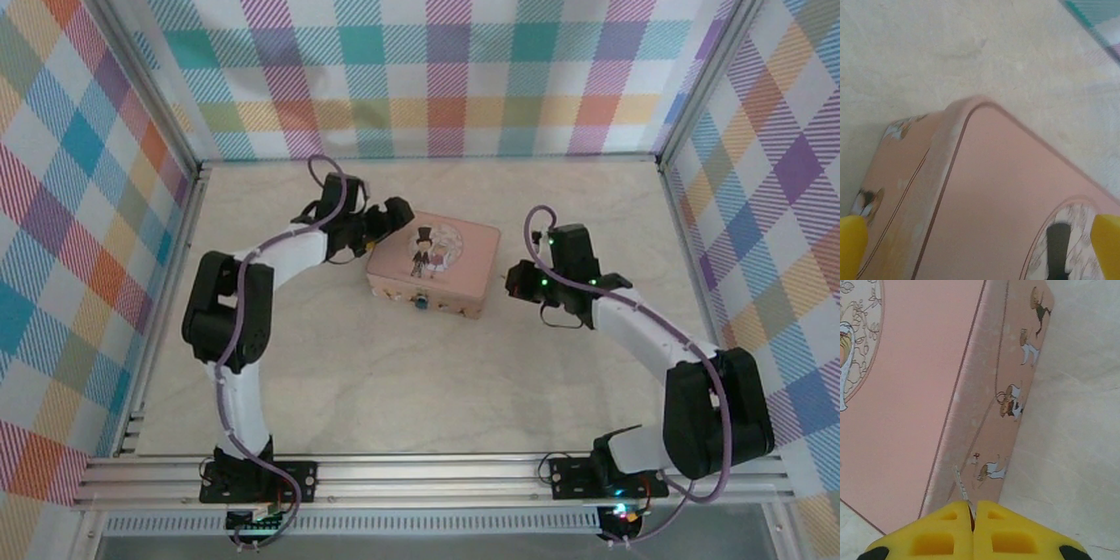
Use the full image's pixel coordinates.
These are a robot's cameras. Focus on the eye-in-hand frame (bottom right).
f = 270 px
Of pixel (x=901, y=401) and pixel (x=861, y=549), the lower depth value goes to pixel (x=901, y=401).
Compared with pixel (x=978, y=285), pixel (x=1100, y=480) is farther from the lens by 46 mm.
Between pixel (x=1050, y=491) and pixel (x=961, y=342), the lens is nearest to pixel (x=961, y=342).
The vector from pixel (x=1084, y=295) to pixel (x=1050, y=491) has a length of 136 mm.
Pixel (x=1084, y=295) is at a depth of 186 mm.
